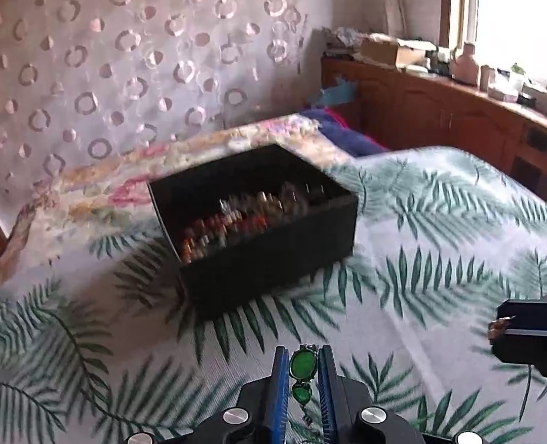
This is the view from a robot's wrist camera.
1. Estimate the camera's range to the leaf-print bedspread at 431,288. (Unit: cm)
20.5 centimetres
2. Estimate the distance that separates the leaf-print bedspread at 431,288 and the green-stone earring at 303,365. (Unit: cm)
14.2 centimetres
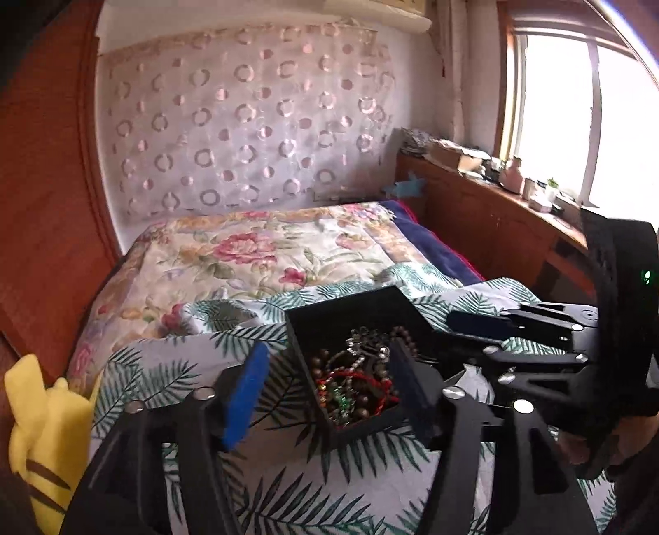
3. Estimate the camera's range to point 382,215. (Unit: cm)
130.4 centimetres
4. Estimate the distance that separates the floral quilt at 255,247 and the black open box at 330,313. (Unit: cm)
82.4 centimetres
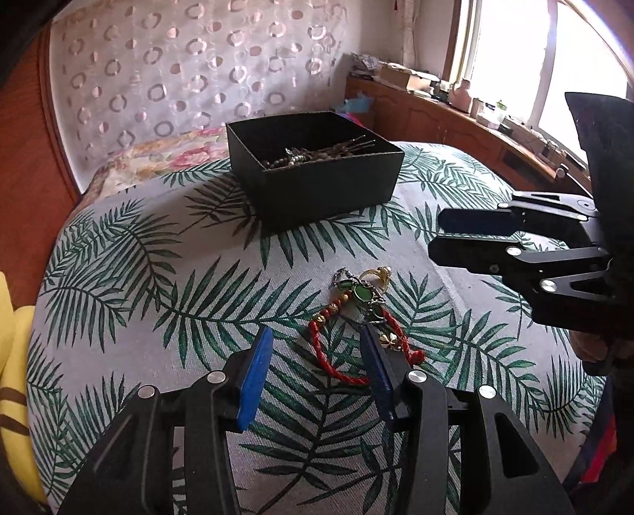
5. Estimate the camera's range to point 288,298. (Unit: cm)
15.2 centimetres
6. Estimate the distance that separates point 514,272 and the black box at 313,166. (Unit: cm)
13.6 centimetres
